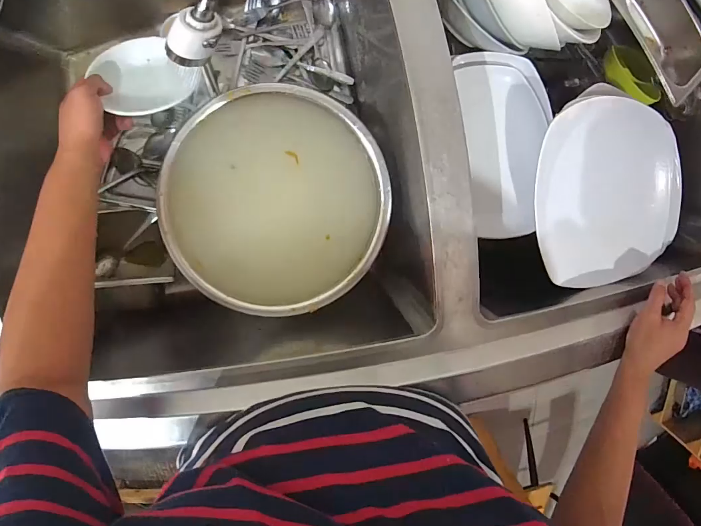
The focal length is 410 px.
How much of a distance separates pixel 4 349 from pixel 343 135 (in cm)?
41.6

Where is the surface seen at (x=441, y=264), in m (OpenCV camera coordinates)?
(0.091, 0.001, 0.401)

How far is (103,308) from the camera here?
572mm

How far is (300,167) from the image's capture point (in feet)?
1.51

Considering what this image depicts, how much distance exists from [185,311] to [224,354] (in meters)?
0.09

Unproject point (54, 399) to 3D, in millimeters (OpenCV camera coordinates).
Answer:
(-247, 116, 266)

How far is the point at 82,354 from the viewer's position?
0.32 m

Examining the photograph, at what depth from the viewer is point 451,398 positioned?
0.41 m

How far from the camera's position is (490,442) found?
53.07 inches

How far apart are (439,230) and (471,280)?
0.06 m

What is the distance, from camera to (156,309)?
0.57 meters

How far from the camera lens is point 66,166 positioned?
324mm

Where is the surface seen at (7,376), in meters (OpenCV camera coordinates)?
(-0.300, 0.099, 0.258)

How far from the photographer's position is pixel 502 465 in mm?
1177

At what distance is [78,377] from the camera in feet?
1.01

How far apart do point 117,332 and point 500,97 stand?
0.66 meters
